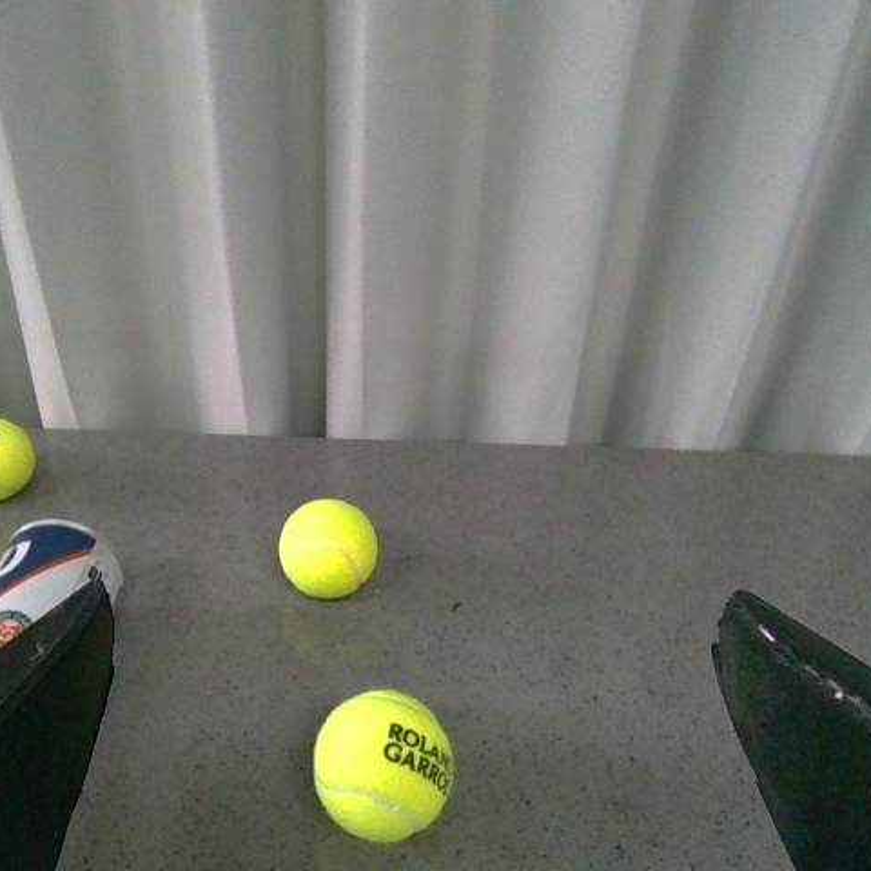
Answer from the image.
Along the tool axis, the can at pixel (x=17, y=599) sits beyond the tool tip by 0.223 meters.
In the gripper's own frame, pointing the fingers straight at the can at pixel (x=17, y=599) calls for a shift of 0.189 meters left and 0.203 meters down.
